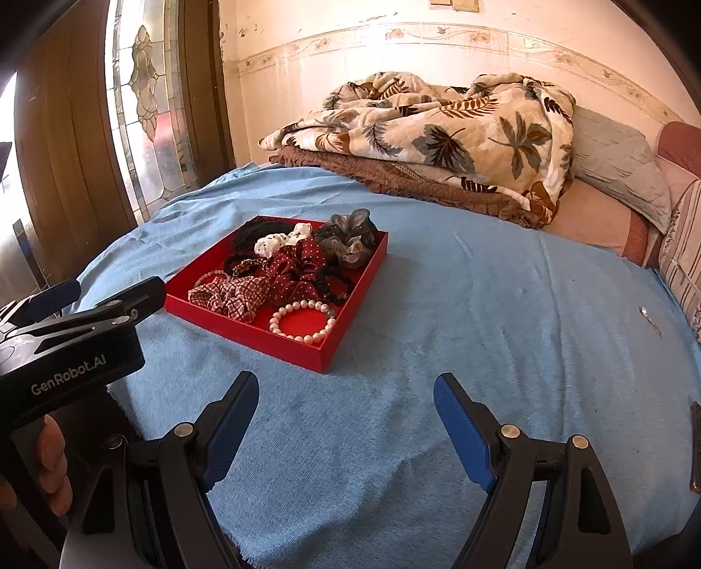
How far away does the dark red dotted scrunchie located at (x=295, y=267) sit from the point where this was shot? The camera is 31.2 cm from the dark red dotted scrunchie located at (x=295, y=267).
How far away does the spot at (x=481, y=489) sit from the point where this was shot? The camera is 14.6 cm from the spot at (x=481, y=489).
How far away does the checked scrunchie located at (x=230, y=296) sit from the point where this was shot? The camera is 27.8 cm from the checked scrunchie located at (x=230, y=296).
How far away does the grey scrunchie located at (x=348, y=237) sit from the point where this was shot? The camera is 35.6 cm from the grey scrunchie located at (x=348, y=237).
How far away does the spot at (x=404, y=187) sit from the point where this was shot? The camera is 59.4 cm from the spot at (x=404, y=187).
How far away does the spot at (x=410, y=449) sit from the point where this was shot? The camera is 18.1 cm from the spot at (x=410, y=449).
